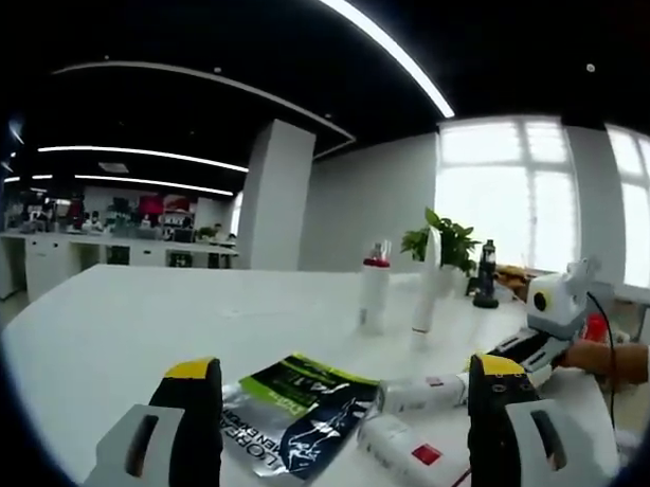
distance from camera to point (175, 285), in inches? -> It's about 19.9 in away.
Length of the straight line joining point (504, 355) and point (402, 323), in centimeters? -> 26.6 cm
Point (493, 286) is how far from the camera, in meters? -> Estimated at 0.696 m.
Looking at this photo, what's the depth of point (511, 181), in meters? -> I'd say 1.629 m.
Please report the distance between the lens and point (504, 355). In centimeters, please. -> Maybe 17.1 cm.
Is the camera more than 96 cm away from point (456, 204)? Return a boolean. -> true
